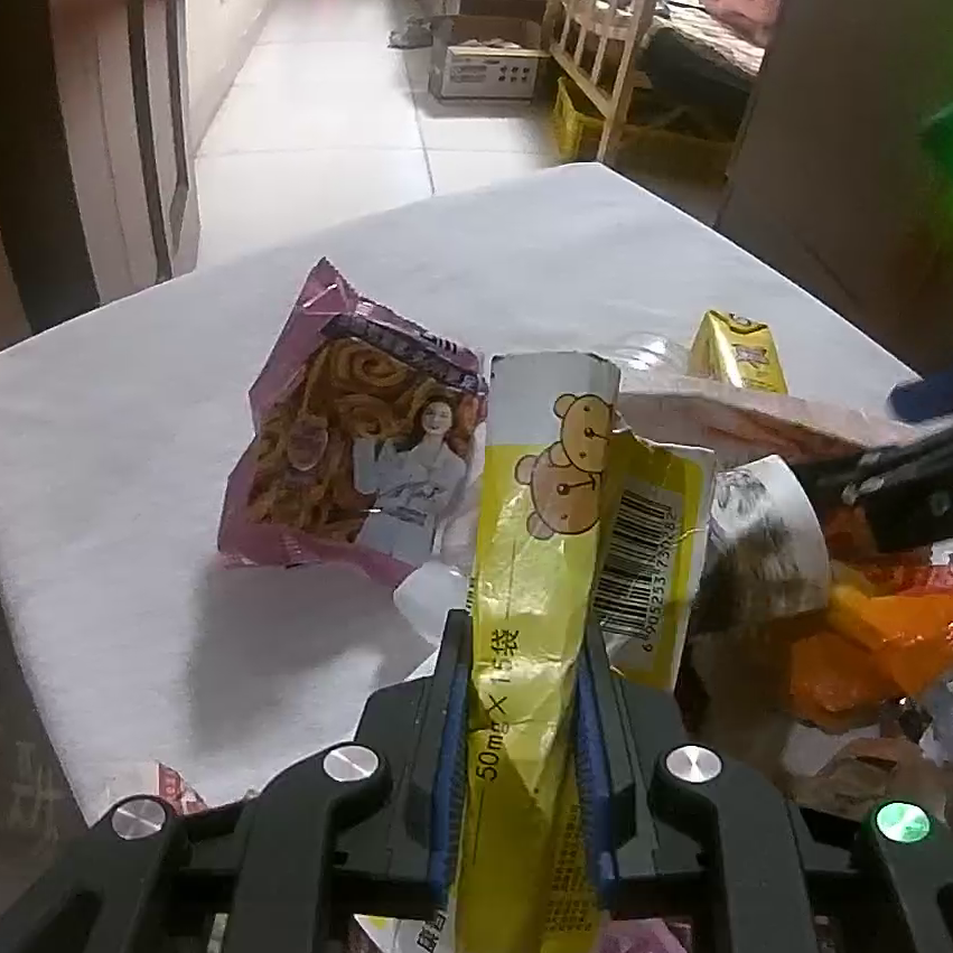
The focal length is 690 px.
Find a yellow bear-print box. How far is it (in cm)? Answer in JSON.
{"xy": [544, 597], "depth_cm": 10.8}
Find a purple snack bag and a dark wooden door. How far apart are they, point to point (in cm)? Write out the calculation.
Purple snack bag: pixel (354, 429), depth: about 25.3 cm
Dark wooden door: pixel (74, 48), depth: about 37.0 cm
Gap across the image: about 41.2 cm
Depth gap = 37.0 - 25.3 = 11.7 cm
Total distance = sqrt(gap across the image^2 + depth gap^2) = sqrt(41.2^2 + 11.7^2) = 42.8 cm
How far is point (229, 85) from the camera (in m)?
1.75
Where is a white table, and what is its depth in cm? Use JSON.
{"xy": [96, 474], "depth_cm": 28.3}
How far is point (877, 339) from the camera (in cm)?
78.0
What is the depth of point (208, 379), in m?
0.33
